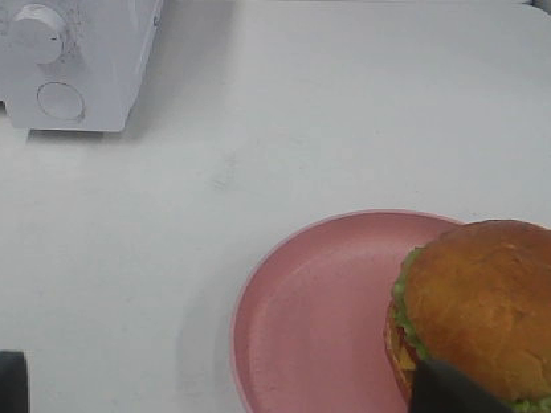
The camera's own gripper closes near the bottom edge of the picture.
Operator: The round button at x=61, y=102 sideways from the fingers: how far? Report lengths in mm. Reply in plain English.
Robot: The lateral move that lines the hand up with the round button at x=61, y=102 is 118 millimetres left.
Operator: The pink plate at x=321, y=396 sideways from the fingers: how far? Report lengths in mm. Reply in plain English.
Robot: The lateral move that lines the hand up with the pink plate is 57 millimetres right.
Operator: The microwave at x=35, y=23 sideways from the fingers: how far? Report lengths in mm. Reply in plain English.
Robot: The lateral move that lines the hand up with the microwave is 120 millimetres left.
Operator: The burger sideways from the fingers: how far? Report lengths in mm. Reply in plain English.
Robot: The lateral move that lines the hand up with the burger is 124 millimetres right.
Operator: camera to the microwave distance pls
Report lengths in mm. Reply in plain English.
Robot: By my estimate, the microwave is 446 millimetres from the camera.
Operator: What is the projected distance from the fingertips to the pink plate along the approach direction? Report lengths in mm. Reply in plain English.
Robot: The fingertips would come level with the pink plate after a forward move of 208 millimetres.
